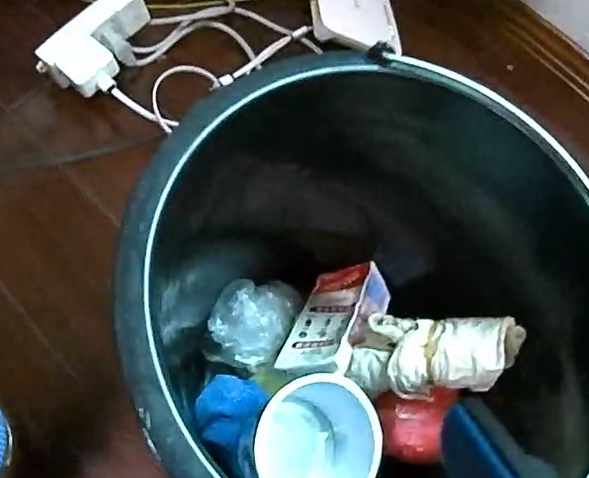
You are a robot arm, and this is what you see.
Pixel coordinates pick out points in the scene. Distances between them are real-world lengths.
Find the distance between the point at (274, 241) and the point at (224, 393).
11.4 centimeters
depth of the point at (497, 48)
66.5 centimeters
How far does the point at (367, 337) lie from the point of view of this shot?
33.3 centimeters
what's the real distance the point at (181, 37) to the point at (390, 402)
47.0 centimeters
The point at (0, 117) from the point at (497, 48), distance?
65.0 centimeters
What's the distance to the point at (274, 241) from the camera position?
37.5 centimeters
